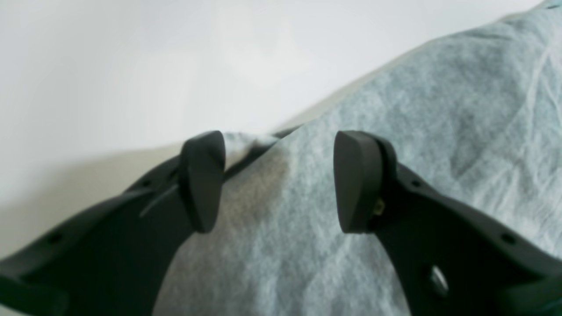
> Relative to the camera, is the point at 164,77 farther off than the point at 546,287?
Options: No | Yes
Yes
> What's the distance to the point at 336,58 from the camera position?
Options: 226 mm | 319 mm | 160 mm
160 mm
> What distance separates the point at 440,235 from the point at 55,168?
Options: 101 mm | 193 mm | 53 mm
193 mm
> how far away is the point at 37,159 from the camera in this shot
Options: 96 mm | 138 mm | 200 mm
138 mm
